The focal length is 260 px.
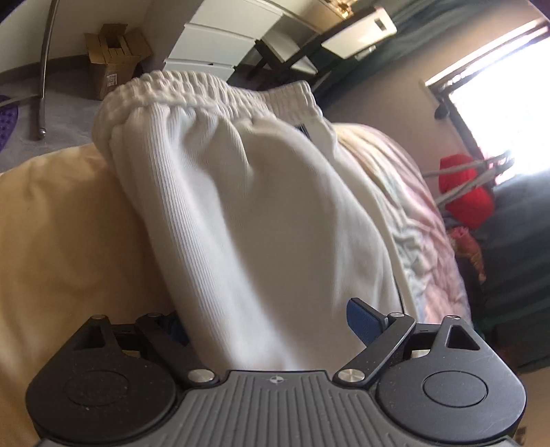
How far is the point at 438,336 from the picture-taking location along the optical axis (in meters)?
0.075

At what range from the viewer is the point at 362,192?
0.884 ft

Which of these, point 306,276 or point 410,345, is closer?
point 410,345

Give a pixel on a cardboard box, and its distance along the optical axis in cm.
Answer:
(113, 71), 67.8 cm

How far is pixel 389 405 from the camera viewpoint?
47mm

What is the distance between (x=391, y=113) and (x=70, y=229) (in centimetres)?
181.8

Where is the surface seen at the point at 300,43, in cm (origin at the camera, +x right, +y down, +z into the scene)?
(12.8, -109.0, 111.5)

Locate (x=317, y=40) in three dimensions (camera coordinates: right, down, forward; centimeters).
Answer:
(17.6, -88.0, 87.6)

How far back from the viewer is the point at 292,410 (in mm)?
49

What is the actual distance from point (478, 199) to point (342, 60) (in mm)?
1034

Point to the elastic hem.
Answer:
(193, 89)

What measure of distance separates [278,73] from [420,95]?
0.979 m

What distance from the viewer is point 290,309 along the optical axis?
161 mm

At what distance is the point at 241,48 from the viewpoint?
84.3 centimetres

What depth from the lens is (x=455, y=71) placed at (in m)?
1.109

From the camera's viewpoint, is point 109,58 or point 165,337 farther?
point 109,58

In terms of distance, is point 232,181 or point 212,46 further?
point 212,46

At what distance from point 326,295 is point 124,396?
0.147m

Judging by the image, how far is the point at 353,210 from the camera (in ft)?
0.641
